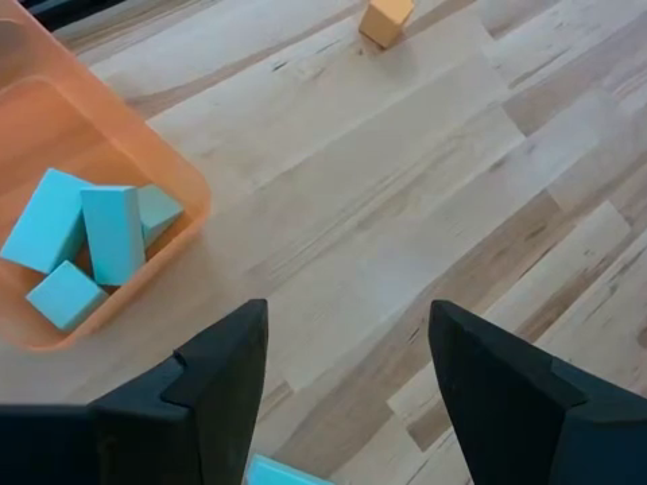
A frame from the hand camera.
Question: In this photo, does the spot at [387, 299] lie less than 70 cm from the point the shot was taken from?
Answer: yes

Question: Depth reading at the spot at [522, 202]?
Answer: ~37.9 cm

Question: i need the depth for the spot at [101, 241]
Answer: ~26.2 cm

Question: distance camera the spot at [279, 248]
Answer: ~32.0 cm

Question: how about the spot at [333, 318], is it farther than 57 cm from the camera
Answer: no

